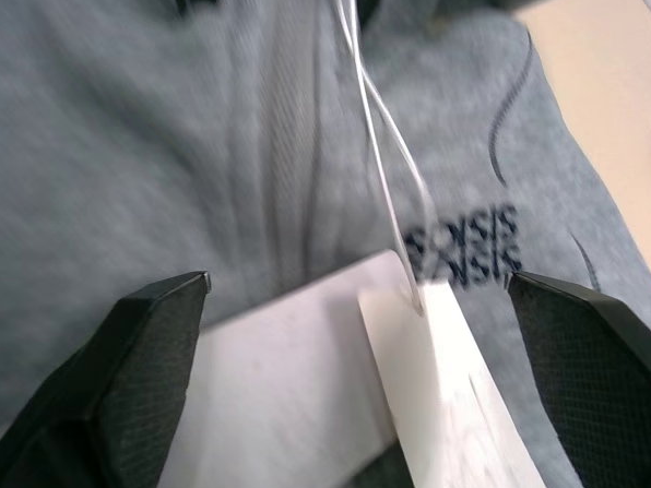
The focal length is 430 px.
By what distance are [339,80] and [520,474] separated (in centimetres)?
11.7

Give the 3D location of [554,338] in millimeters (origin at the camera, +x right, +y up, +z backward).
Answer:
(44, -18, -82)

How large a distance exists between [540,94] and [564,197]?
0.054m

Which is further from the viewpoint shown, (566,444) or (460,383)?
(460,383)

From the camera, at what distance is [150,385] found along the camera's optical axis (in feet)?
0.222

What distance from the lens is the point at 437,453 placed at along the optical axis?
0.104 m

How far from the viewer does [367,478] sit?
99 millimetres

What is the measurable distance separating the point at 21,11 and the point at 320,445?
5.03 inches

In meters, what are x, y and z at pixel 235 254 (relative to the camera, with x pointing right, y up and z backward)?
(-0.022, -0.003, -0.107)

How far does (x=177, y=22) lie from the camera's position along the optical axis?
11.0cm

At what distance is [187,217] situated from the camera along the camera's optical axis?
104 millimetres

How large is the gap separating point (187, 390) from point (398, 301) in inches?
2.37

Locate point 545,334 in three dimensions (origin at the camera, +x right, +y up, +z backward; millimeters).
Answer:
(44, -18, -85)

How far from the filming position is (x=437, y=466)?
0.338 feet

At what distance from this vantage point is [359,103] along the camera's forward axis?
13.1 centimetres

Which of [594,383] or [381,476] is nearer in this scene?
[594,383]

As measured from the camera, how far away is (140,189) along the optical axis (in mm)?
101

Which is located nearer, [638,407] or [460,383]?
[638,407]

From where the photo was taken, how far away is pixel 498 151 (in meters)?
0.164

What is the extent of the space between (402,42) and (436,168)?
0.149 feet

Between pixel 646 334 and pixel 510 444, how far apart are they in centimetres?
5.8
